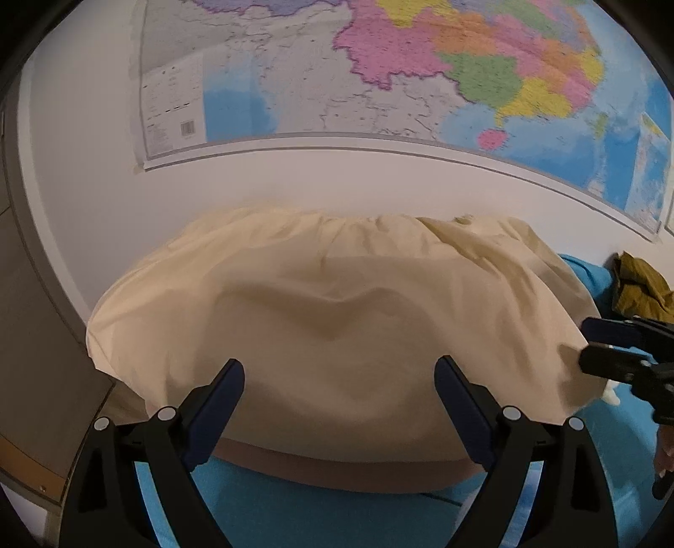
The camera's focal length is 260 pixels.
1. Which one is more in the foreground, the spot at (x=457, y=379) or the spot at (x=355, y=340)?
the spot at (x=457, y=379)
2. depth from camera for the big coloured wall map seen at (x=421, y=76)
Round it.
roughly 0.19 m
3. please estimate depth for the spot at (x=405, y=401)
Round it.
roughly 0.12 m
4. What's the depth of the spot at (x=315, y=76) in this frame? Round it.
roughly 0.20 m
